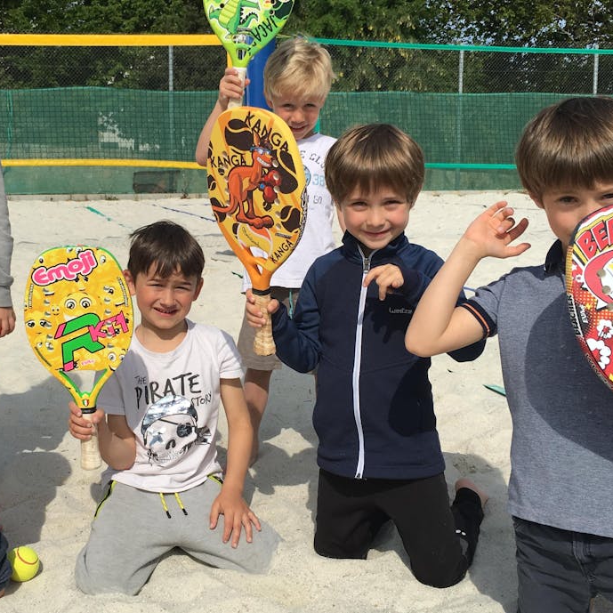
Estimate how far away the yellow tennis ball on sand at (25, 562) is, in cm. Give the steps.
Edge pixels: (25, 545), (25, 582)
Real size: about 11.7 cm
Apparent size = 582 - 545 = 37 px
Focal length: about 880 px
Distance from the camera = focal length * real size / apparent size = 880 * 11.7 / 37 = 278.3 cm
